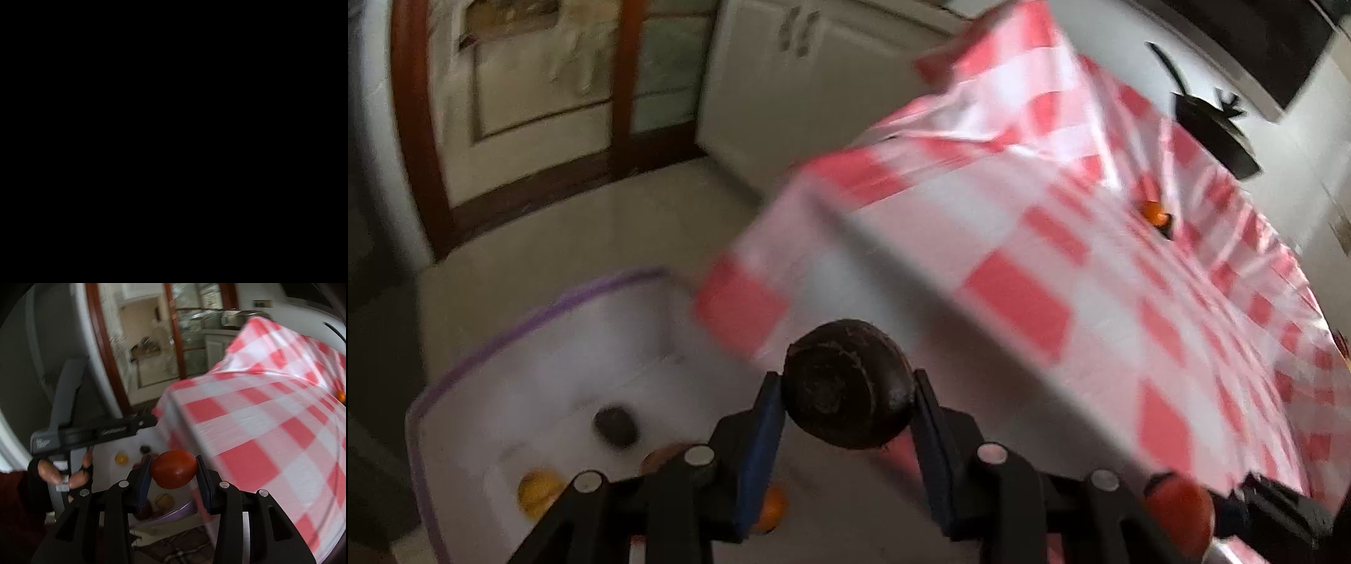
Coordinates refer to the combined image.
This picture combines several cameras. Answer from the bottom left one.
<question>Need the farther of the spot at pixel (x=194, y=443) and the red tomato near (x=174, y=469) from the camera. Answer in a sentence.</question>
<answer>Between the spot at pixel (x=194, y=443) and the red tomato near (x=174, y=469), the one lying at greater depth is the spot at pixel (x=194, y=443).</answer>
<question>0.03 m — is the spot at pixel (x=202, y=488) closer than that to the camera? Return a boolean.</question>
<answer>false</answer>
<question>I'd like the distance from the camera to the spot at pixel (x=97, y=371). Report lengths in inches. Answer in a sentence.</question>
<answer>The spot at pixel (x=97, y=371) appears at a camera distance of 41.6 in.</answer>
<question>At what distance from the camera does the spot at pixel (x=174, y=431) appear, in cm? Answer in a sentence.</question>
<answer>The camera sees the spot at pixel (x=174, y=431) at a depth of 23.4 cm.</answer>
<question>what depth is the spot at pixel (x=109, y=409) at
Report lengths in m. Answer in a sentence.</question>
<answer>The camera is separated from the spot at pixel (x=109, y=409) by 1.321 m.</answer>
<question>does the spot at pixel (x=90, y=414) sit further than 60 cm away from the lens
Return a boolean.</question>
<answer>true</answer>
